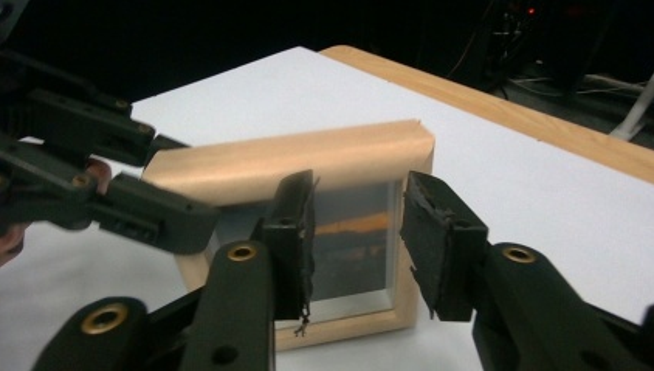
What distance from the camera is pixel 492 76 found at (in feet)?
5.440

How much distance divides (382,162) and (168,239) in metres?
0.088

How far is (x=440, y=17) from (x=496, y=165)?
4.194ft

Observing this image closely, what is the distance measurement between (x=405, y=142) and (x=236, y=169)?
0.066m

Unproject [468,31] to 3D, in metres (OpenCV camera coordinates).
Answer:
(0.564, -0.610, 1.329)

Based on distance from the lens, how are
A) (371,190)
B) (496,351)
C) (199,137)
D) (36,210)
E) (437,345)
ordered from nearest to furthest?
1. (496,351)
2. (36,210)
3. (371,190)
4. (437,345)
5. (199,137)

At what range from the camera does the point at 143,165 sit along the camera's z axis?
162 millimetres

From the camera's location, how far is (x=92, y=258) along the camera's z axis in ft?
0.838

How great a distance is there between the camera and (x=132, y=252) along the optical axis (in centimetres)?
25.9

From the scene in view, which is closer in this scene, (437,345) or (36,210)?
(36,210)

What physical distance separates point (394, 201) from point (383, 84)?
1.111 ft

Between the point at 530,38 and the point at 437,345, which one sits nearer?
the point at 437,345

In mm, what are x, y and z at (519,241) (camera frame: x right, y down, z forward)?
(144, 42, 251)

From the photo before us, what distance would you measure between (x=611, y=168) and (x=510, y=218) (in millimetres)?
162

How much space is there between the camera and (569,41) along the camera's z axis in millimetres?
1540

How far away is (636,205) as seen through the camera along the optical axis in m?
0.273

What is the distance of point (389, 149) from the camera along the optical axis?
0.405 ft

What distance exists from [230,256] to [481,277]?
0.052m

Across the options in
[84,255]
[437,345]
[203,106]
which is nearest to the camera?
[437,345]

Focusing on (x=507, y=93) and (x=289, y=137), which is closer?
(x=289, y=137)

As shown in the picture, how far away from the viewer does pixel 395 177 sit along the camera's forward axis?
0.426 ft

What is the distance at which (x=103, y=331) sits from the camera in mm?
53

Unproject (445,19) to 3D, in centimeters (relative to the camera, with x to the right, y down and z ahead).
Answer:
(48.2, -67.4, 135.9)
